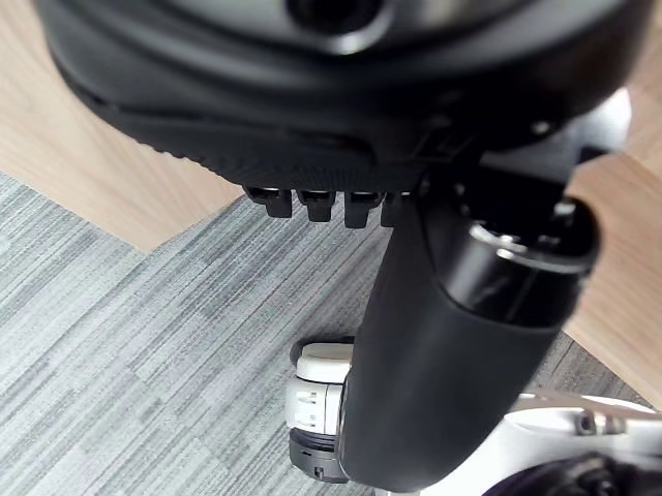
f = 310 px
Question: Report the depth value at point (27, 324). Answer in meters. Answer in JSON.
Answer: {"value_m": 0.577}

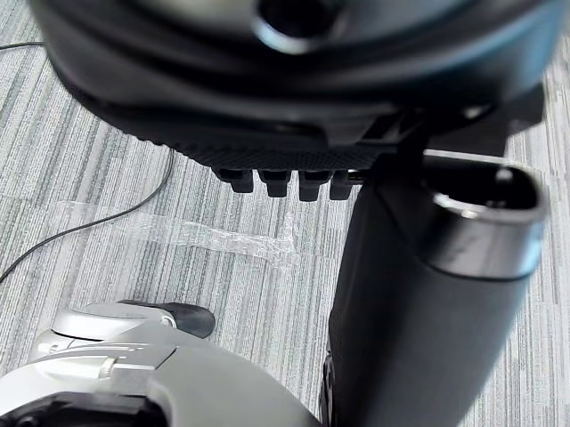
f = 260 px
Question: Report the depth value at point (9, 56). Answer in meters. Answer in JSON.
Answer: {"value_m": 0.554}

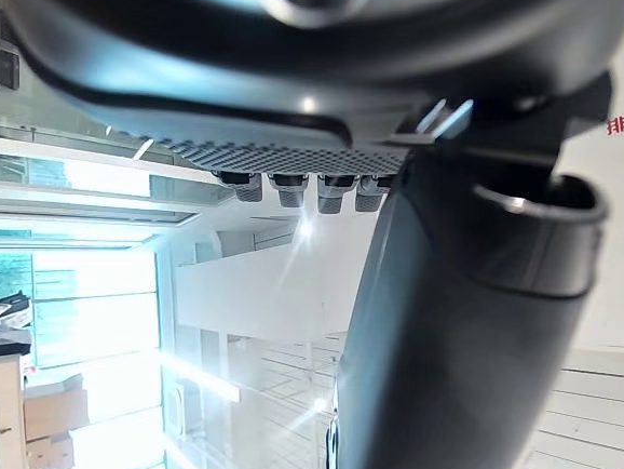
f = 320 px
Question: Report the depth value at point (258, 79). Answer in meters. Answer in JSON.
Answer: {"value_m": 0.045}

